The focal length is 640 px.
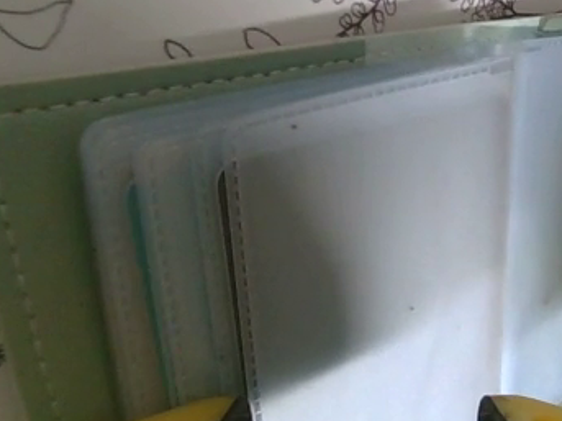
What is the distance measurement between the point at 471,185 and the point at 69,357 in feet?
0.24

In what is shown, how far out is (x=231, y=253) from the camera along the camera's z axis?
3.60 inches

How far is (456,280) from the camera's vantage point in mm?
121

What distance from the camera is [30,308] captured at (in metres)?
0.09

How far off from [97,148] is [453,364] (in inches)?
3.30

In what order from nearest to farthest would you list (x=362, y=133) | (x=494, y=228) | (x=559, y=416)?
1. (x=559, y=416)
2. (x=362, y=133)
3. (x=494, y=228)

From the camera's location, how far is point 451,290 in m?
0.12

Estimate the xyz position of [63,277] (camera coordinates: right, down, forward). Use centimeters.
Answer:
(-2.8, 0.9, 8.6)

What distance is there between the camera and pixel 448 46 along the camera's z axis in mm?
110

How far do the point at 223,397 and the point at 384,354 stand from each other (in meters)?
0.04

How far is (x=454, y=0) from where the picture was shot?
0.11 meters

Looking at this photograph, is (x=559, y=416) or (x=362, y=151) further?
(x=362, y=151)

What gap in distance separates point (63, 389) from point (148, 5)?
5.2cm

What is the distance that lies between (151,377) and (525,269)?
0.276ft

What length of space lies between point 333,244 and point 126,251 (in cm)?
3.2

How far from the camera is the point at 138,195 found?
0.08 meters

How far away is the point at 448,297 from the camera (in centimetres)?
12.1

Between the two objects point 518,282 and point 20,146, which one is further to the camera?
point 518,282

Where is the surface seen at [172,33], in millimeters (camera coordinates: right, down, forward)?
(-14, -23, 86)

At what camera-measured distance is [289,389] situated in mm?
104

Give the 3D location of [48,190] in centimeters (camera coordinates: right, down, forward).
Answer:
(-2.8, -0.2, 8.2)

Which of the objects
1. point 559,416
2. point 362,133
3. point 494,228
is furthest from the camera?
point 494,228

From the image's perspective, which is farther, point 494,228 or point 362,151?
point 494,228
